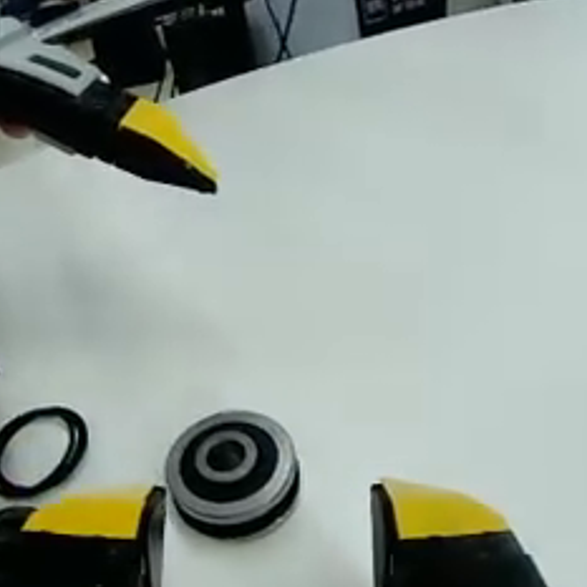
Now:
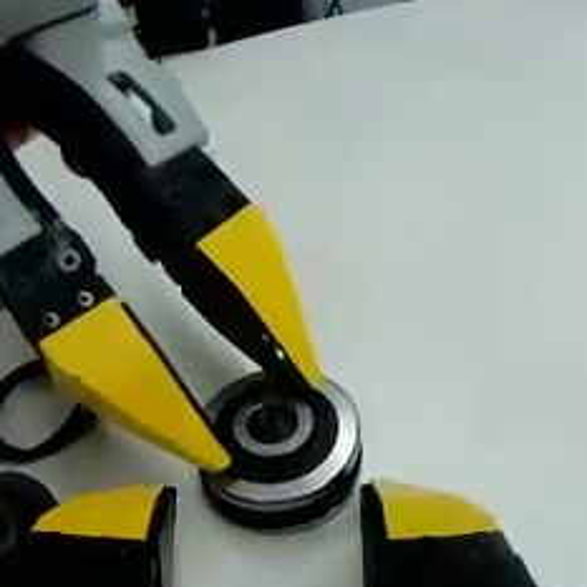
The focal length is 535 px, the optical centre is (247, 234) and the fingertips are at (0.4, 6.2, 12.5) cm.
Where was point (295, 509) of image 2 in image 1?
[248, 521]
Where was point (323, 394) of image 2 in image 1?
[267, 432]
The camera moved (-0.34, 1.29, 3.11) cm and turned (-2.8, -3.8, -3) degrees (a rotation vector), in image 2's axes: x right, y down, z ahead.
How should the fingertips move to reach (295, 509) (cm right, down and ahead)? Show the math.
Match in image 1: (248, 521)
Lens distortion: too large to triangulate
Depth ≈ 11.4 cm
Right of the camera ≈ 1.1 cm
Down from the camera ≈ 6.5 cm
Offset = (right, down, depth) - fingertips = (1.1, 6.5, 11.4) - (0.4, 6.2, 12.5) = (0.7, 0.3, -1.1) cm
Would closing now pinch that exact spot? yes
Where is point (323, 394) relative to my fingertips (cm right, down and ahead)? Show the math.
Match in image 1: (267, 432)
Lens distortion: too large to triangulate
Depth ≈ 13.1 cm
Right of the camera ≈ 1.9 cm
Down from the camera ≈ 4.1 cm
Offset = (right, down, depth) - fingertips = (1.9, 4.1, 13.1) - (0.4, 6.2, 12.5) = (1.5, -2.1, 0.6) cm
Would closing now pinch that exact spot? no
